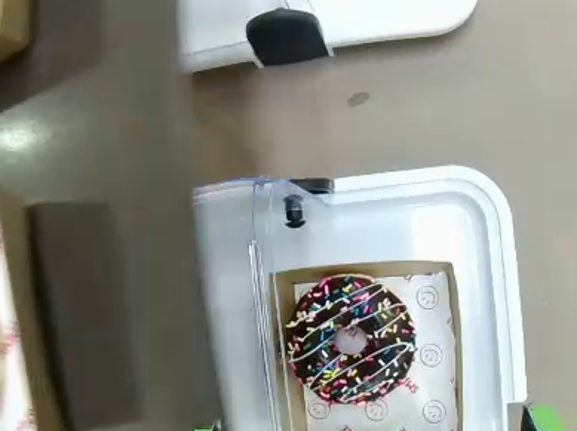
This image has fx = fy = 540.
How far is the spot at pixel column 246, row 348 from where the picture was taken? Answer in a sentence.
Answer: Its depth is about 41.0 cm.
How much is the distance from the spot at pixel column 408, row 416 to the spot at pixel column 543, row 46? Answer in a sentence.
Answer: I get 31.7 cm.
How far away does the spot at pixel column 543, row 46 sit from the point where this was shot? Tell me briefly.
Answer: Depth: 39.2 cm.
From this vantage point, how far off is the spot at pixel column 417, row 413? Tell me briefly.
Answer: Estimated at 37.1 cm.
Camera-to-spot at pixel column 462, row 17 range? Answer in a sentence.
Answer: The spot at pixel column 462, row 17 sits about 38.2 cm away.
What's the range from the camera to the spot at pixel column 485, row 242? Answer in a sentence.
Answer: I'd estimate 37.5 cm.
